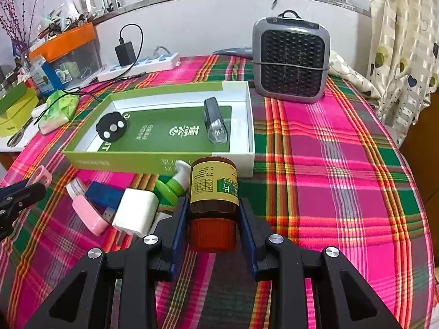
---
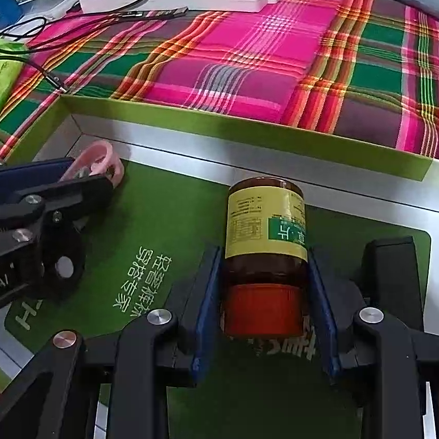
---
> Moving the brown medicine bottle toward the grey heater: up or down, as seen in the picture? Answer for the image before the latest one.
Up
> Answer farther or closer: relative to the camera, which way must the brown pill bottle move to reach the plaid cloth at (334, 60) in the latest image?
Farther
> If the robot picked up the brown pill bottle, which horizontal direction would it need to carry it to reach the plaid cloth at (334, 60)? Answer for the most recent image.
Right
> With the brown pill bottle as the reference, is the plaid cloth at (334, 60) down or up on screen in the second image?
Up
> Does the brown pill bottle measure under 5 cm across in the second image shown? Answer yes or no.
Yes
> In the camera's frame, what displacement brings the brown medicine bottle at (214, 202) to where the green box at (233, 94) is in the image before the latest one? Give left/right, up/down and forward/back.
3.2 cm to the right / 11.8 cm up / 17.4 cm forward
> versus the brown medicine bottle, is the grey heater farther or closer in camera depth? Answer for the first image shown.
Farther
